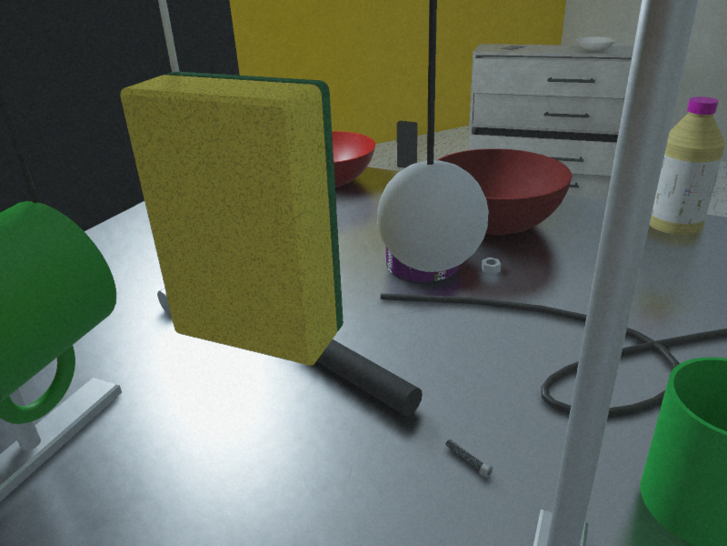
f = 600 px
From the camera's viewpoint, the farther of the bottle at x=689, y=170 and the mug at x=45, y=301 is the bottle.
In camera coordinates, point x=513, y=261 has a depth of 71 centimeters.
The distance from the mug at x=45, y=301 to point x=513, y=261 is 53 centimeters.
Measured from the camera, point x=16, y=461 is 45 centimeters away.
